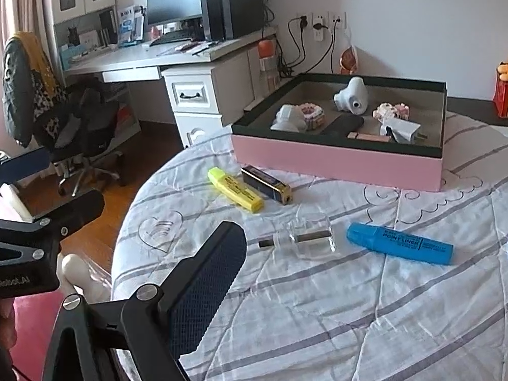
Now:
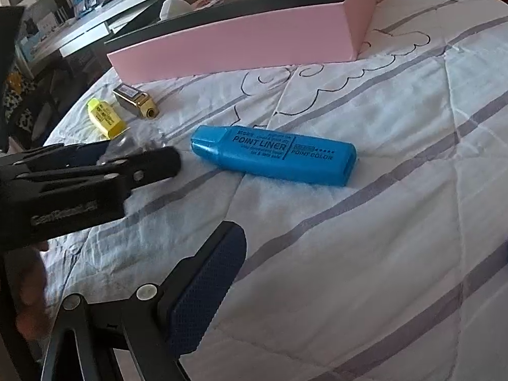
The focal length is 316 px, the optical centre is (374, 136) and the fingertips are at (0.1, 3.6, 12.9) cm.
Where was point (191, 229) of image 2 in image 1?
[359, 283]
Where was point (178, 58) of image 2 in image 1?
[303, 161]
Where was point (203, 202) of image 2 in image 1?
[363, 268]
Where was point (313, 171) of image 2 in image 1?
[434, 257]
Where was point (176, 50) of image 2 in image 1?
[303, 155]
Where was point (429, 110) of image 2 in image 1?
[485, 229]
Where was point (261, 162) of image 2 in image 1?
[403, 250]
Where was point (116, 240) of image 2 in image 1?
[292, 286]
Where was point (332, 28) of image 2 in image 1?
[431, 172]
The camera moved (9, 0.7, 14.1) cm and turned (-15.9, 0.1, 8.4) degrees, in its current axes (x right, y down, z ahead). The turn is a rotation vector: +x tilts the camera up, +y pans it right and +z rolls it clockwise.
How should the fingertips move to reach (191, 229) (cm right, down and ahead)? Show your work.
In image 1: (359, 283)
Lens distortion: too large to triangulate
Depth by eye ≈ 13.0 cm
Right of the camera ≈ -8.9 cm
Down from the camera ≈ 4.5 cm
From the fingertips = (right, down, depth) - fingertips = (-8.9, 4.5, 13.0) - (0.1, 3.6, 12.9) = (-9.0, 0.9, 0.1) cm
Between the fingers? no
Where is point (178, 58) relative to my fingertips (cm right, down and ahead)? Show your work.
In image 1: (303, 161)
Lens distortion: too large to triangulate
Depth by eye ≈ 23.7 cm
Right of the camera ≈ -17.6 cm
Down from the camera ≈ -7.0 cm
From the fingertips = (right, down, depth) - fingertips = (-17.6, -7.0, 23.7) - (0.1, 3.6, 12.9) = (-17.7, -10.6, 10.8) cm
Between the fingers? no
